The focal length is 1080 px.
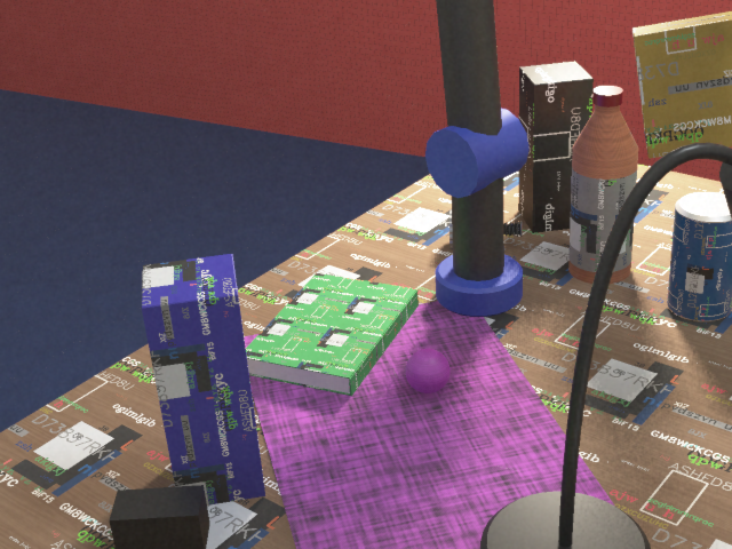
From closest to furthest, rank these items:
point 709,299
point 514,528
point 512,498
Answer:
point 514,528, point 512,498, point 709,299

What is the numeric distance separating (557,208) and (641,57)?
479mm

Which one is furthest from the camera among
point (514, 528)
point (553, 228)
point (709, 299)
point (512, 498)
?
point (553, 228)

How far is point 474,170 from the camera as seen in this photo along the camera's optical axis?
3.490 ft

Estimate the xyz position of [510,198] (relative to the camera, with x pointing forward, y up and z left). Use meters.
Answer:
(1.408, 0.099, -0.189)

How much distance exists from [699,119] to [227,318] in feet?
1.307

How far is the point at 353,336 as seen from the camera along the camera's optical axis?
1.093 metres

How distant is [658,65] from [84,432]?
0.609 meters

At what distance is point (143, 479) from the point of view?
3.114 feet

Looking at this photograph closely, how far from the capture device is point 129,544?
856mm

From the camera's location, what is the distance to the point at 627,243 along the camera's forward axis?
1.183m

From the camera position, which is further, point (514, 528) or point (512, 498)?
point (512, 498)

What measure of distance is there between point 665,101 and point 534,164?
0.433 meters

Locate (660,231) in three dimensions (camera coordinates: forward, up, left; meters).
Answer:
(1.300, 0.052, -0.355)

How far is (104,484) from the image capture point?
37.29 inches

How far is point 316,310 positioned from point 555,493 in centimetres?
36.8

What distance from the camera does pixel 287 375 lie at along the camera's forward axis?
1063 millimetres

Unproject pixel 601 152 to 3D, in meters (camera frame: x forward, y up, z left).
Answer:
(1.128, 0.127, -0.246)

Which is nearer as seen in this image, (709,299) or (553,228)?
(709,299)

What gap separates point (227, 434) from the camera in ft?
2.894

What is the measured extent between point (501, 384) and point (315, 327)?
0.204 m

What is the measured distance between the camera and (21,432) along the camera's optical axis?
1022mm
